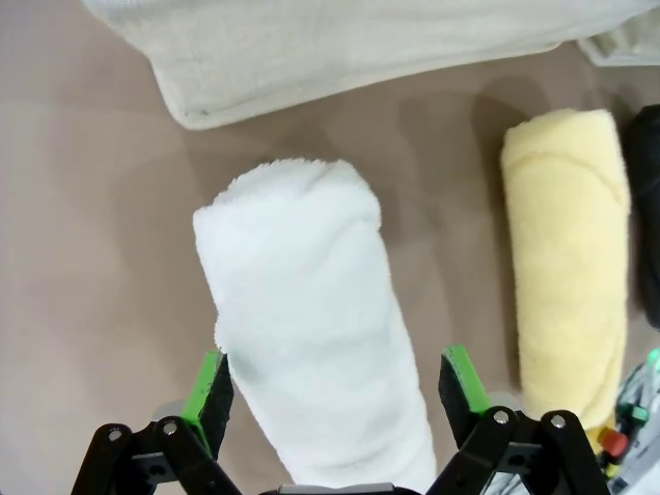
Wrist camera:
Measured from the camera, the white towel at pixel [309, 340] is 14.8cm away.
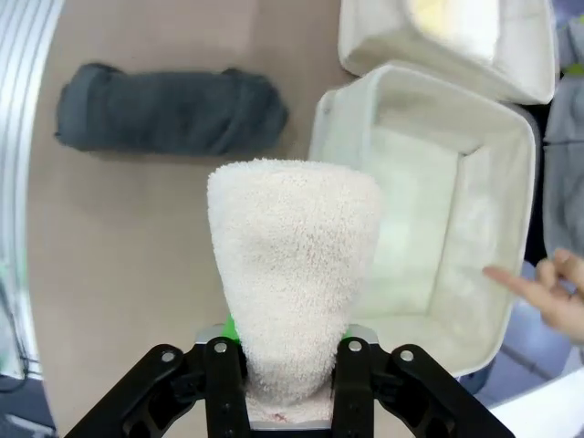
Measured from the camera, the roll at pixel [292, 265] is 10.3cm away.
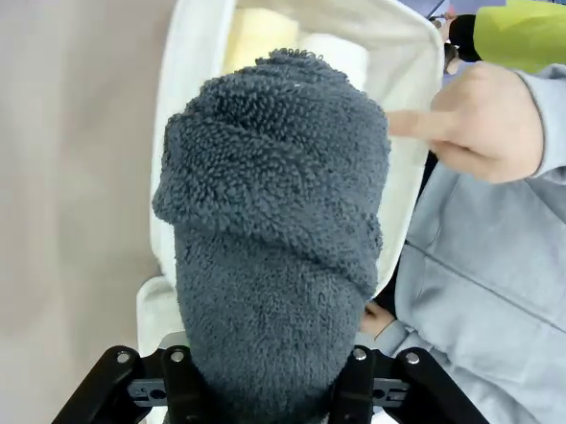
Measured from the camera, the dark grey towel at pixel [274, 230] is 8.1cm away.
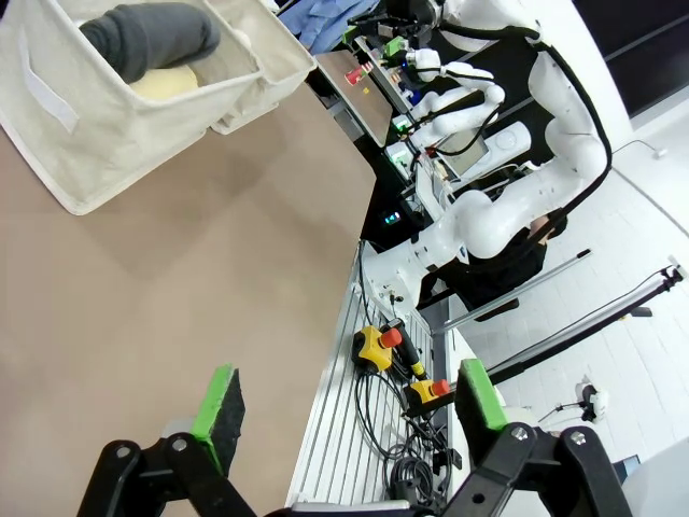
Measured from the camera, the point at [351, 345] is 85.2cm away.
